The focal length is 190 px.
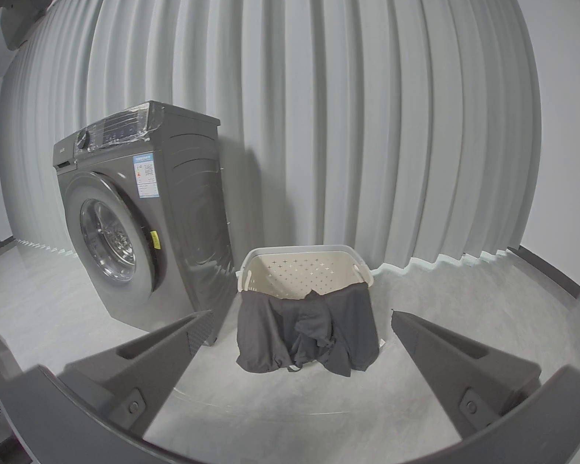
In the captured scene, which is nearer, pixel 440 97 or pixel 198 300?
pixel 198 300

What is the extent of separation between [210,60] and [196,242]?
0.890m

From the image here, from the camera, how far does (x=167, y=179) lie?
0.442 metres

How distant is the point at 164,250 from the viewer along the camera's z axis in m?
0.488

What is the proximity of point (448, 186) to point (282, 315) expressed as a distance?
1.101 metres

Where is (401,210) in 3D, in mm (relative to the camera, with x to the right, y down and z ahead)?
(624, -113, 971)

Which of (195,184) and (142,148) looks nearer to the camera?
(142,148)

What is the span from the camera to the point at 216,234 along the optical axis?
0.743 meters

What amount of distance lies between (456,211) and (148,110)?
1550 mm

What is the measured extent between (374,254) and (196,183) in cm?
96.4

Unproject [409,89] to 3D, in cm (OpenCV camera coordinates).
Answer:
(60.6, -71.9, 71.3)

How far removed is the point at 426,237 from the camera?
104.6 centimetres

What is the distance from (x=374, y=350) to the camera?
0.534m

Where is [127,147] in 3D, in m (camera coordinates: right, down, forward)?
(-0.417, -0.206, 0.372)

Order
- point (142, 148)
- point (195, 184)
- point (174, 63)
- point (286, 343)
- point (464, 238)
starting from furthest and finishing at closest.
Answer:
point (464, 238) → point (174, 63) → point (195, 184) → point (286, 343) → point (142, 148)

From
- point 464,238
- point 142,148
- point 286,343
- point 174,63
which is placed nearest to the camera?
point 142,148

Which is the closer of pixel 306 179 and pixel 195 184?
pixel 195 184

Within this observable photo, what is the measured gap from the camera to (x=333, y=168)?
2.995 ft

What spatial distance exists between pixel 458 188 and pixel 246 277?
50.76 inches

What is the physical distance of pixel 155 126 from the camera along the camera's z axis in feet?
1.195

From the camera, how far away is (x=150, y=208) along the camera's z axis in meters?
0.438

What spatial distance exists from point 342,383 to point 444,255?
1.124 metres

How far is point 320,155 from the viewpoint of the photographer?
2.883 ft
